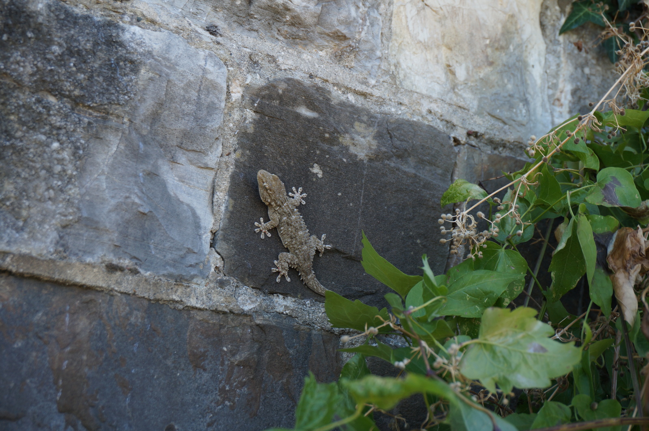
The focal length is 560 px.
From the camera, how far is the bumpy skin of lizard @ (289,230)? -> 19.4 in
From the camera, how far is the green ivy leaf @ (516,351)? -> 14.7 in
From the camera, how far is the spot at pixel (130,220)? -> 17.6 in
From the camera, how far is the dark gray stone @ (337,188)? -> 21.2 in
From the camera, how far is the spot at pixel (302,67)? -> 21.3 in
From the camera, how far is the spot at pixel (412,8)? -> 23.5 in
